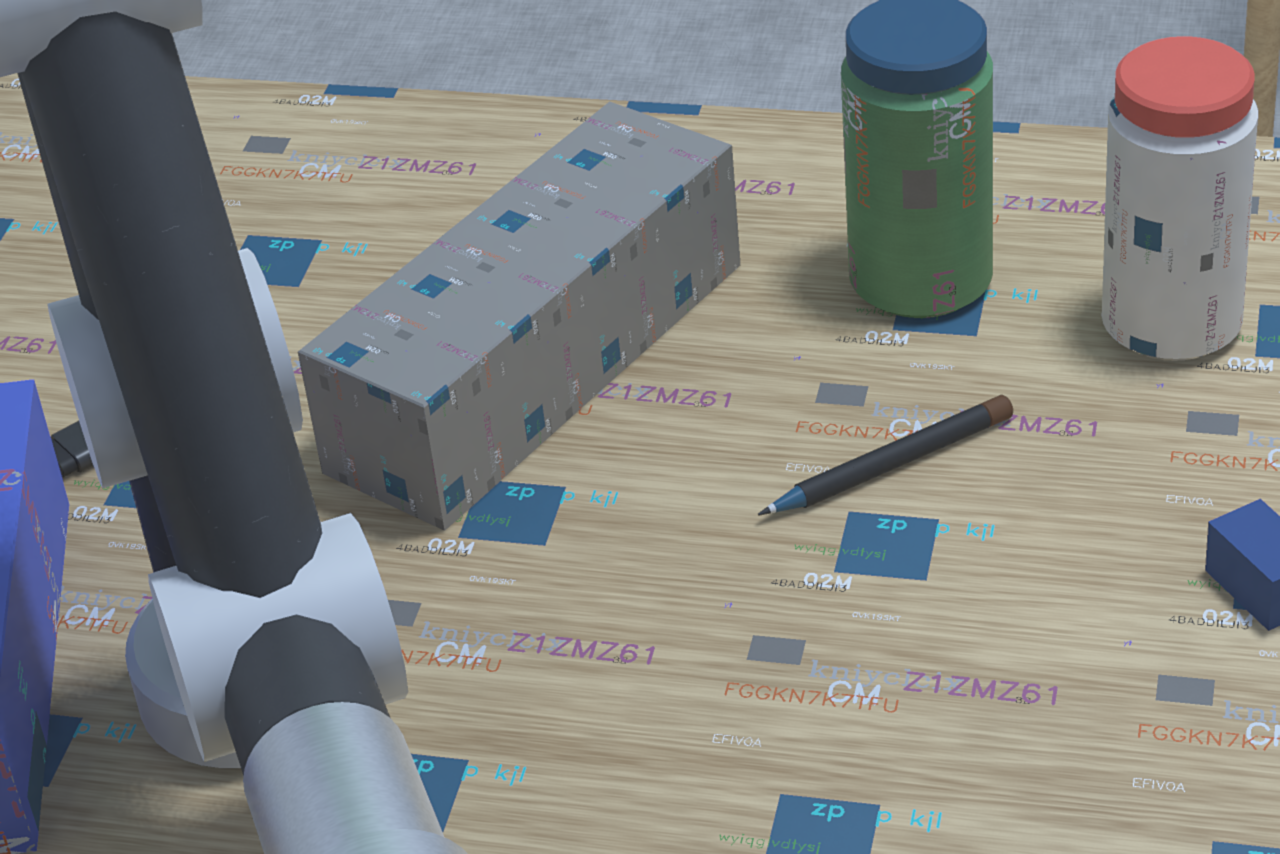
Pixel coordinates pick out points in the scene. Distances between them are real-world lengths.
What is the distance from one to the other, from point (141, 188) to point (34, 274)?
0.427 m

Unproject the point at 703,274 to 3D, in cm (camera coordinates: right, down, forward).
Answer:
(2.9, -6.9, 127.1)

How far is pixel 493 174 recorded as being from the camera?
4.488 feet

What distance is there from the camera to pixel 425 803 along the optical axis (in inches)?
35.07

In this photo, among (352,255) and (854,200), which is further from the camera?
(352,255)

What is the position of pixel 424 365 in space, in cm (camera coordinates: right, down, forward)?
(-8.8, -2.5, 114.8)

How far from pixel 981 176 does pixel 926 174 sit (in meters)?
0.030

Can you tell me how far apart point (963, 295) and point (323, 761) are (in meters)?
0.461

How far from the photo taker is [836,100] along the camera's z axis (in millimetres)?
2586

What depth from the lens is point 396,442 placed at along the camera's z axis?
1.156m

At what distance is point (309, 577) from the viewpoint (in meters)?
0.959

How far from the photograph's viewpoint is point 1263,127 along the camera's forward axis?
2.292 metres

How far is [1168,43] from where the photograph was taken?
3.834 feet

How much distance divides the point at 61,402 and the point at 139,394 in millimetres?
326

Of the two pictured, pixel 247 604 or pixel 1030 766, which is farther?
pixel 1030 766

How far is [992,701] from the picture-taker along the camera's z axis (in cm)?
107.4

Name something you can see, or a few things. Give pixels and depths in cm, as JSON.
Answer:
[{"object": "box", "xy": [521, 313], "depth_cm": 116.9}, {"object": "jar", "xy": [918, 155], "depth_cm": 119.2}]

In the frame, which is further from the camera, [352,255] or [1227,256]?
[352,255]
